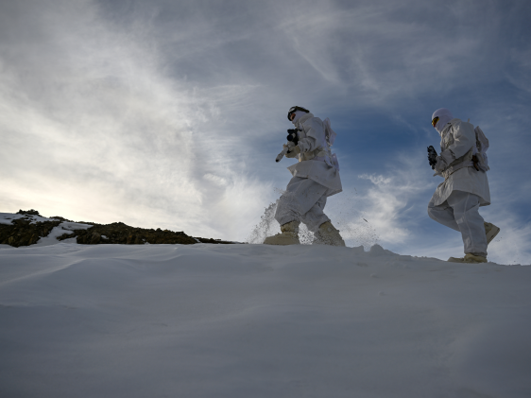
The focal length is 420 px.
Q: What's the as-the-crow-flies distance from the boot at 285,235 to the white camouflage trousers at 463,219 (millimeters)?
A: 1883
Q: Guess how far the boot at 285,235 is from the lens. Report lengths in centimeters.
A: 441.6
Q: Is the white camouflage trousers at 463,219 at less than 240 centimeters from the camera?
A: no
